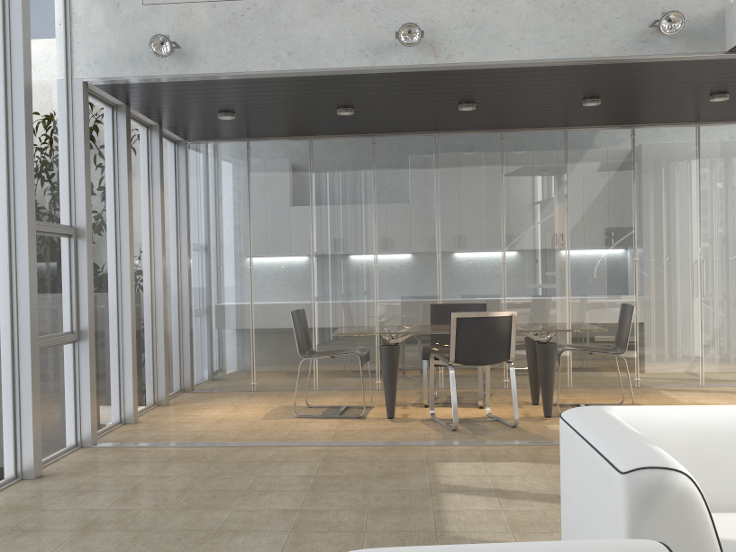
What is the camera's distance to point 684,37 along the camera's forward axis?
18.3 feet

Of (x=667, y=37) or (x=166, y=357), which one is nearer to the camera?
(x=667, y=37)

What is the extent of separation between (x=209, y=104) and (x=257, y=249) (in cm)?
209

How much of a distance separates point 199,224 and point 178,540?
526 centimetres

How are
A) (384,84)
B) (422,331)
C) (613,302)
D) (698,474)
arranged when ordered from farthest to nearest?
(613,302) → (422,331) → (384,84) → (698,474)

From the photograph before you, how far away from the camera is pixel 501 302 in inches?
329

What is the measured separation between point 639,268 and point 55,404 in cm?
578

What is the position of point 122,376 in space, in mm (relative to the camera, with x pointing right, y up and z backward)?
(-2076, -854, -6693)

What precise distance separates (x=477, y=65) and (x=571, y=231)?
3.20 m

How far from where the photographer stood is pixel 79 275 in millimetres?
5787

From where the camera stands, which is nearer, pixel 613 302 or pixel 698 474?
pixel 698 474

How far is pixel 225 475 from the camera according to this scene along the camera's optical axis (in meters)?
4.92

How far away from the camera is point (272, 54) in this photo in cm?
572

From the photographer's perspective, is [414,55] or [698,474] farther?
[414,55]

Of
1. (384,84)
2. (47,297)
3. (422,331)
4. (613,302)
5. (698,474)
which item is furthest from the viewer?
(613,302)

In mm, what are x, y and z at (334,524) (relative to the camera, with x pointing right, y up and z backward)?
(-164, -1224, -3915)

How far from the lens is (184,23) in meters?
5.74

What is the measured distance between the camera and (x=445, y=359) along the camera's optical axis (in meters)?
6.37

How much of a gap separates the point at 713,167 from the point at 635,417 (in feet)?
20.3

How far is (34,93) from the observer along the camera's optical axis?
17.3 ft

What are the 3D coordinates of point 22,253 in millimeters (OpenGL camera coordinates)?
(-2137, 139, -4870)

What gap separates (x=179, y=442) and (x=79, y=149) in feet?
7.48

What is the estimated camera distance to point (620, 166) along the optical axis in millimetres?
8314
